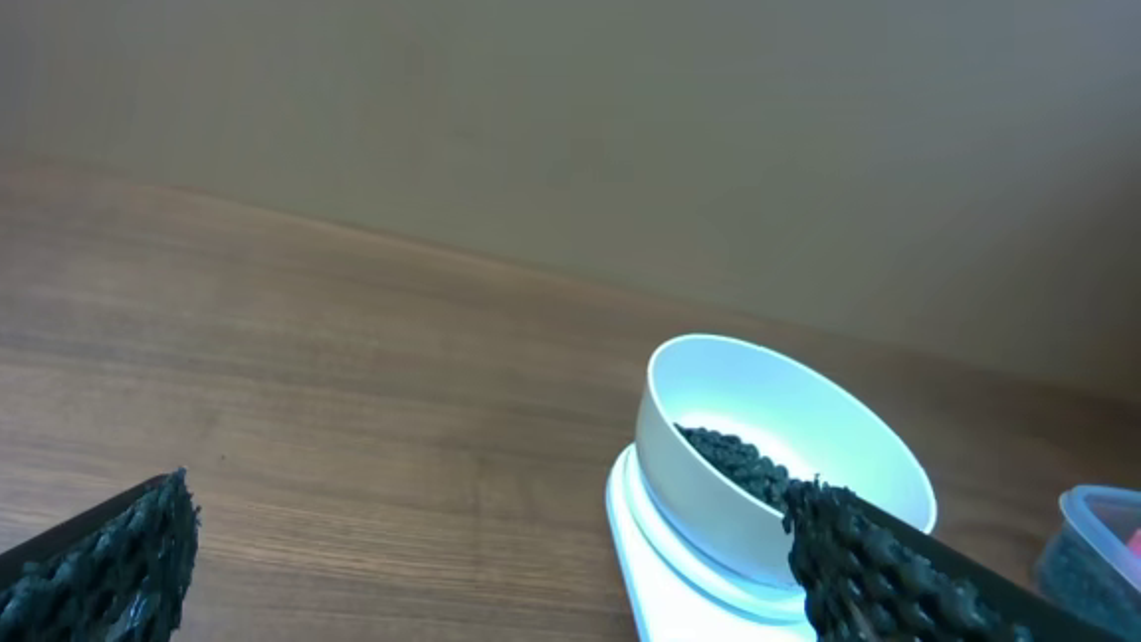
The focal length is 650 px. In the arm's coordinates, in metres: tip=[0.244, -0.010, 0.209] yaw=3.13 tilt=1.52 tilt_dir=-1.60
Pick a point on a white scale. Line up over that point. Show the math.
White scale: pixel (698, 603)
Going straight down, the gripper lands: below the picture
Error right in the picture ≈ 0.160 m
Error up in the picture ≈ 0.147 m
Picture right, in the arm's axes = (cos(yaw), sin(yaw)) = (cos(3.13), sin(3.13)) = (-1.000, 0.012)
Picture up, in the arm's axes = (-sin(yaw), cos(yaw)) = (-0.012, -1.000)
Move = error right × picture right + error up × picture up = 0.160 × (-1.000, 0.012) + 0.147 × (-0.012, -1.000) = (-0.162, -0.145) m
Target = tip + move = (0.244, -0.010) + (-0.162, -0.145) = (0.082, -0.155) m
Distance to move = √((-0.162)² + (-0.145)²) = 0.217 m
Lined up before moving (within 0.02 m)? 0.217 ≥ 0.02, so no
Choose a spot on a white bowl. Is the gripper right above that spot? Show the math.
White bowl: pixel (729, 387)
Going straight down, the gripper lands: below the picture
Error right in the picture ≈ 0.199 m
Error up in the picture ≈ 0.283 m
Picture right, in the arm's axes = (cos(yaw), sin(yaw)) = (cos(3.13), sin(3.13)) = (-1.000, 0.012)
Picture up, in the arm's axes = (-sin(yaw), cos(yaw)) = (-0.012, -1.000)
Move = error right × picture right + error up × picture up = 0.199 × (-1.000, 0.012) + 0.283 × (-0.012, -1.000) = (-0.202, -0.281) m
Target = tip + move = (0.244, -0.010) + (-0.202, -0.281) = (0.042, -0.291) m
Distance to move = √((-0.202)² + (-0.281)²) = 0.346 m
Lined up (within 0.02 m)? 0.346 ≥ 0.02, so no
